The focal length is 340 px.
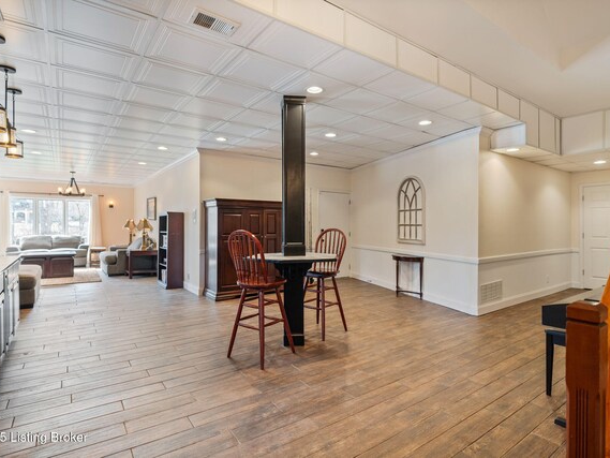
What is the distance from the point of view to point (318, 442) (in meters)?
1.97

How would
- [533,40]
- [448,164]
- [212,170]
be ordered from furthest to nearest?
1. [212,170]
2. [448,164]
3. [533,40]

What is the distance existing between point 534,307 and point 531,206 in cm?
170

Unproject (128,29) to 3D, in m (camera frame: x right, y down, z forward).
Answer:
(-1.29, -1.45, 2.47)

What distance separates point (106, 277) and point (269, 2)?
797 cm

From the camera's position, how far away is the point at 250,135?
519cm

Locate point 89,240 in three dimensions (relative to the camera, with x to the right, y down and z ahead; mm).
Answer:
(-7135, 393, 11232)

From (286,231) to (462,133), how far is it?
10.6ft

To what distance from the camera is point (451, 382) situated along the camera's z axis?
2.72 metres

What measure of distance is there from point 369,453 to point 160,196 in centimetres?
822

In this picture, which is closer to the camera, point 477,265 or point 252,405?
point 252,405

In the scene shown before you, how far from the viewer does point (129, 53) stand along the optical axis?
2.79 m

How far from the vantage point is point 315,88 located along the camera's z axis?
3407mm

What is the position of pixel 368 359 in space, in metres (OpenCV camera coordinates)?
(0.60, 1.23, 3.15)

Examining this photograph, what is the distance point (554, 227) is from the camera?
20.4ft

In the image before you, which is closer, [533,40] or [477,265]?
[533,40]

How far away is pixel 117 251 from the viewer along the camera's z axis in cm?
851

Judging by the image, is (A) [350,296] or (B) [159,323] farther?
(A) [350,296]

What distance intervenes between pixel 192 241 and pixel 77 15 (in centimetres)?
455

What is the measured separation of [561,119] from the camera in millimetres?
5118

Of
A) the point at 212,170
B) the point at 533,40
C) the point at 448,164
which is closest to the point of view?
the point at 533,40

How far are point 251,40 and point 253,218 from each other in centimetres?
365

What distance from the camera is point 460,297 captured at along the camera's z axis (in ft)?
16.4
